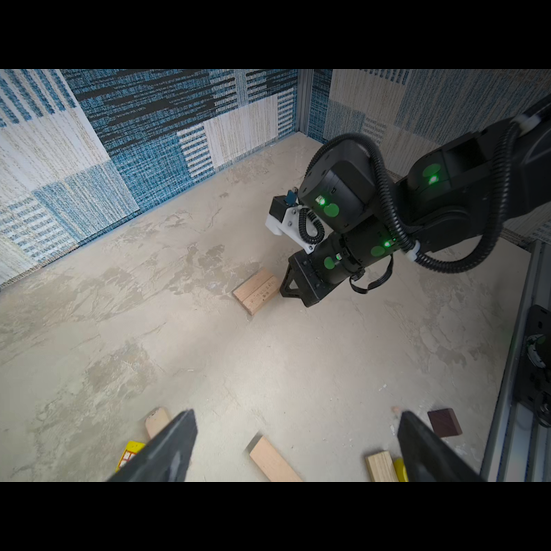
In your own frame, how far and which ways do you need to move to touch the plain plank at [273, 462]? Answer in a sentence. Shift 27 millimetres to the left, 234 millimetres down and 91 millimetres forward.
